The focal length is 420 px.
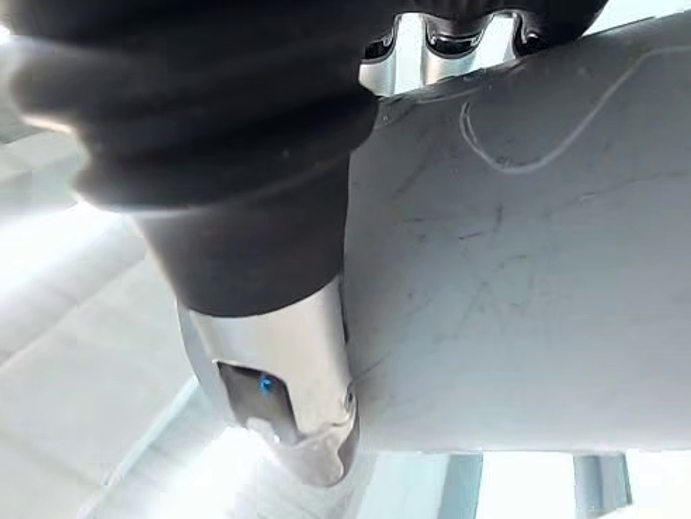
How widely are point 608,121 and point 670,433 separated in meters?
0.058

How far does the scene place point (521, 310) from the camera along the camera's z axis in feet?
0.269

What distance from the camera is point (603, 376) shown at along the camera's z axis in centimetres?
8.0

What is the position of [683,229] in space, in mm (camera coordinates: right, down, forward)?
(57, -5, 73)

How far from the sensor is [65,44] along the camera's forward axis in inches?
1.73

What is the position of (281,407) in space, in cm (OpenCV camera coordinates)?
(-1.1, 2.5, 7.3)

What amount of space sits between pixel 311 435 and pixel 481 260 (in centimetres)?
4.6

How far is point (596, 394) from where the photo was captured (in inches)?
3.18

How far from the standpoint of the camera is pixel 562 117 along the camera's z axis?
0.270ft

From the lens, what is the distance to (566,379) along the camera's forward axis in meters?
0.082

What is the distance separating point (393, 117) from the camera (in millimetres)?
93

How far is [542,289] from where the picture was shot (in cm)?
8.1

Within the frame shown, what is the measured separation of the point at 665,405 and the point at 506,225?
0.042m

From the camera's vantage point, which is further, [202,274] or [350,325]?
[350,325]

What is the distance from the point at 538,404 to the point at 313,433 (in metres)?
0.044

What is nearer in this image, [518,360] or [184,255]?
[184,255]

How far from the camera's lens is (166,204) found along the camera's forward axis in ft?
0.173

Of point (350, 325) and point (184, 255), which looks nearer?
point (184, 255)

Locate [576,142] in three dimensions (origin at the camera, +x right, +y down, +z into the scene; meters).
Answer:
(0.043, -0.022, 0.081)

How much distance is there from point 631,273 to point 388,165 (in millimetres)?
49
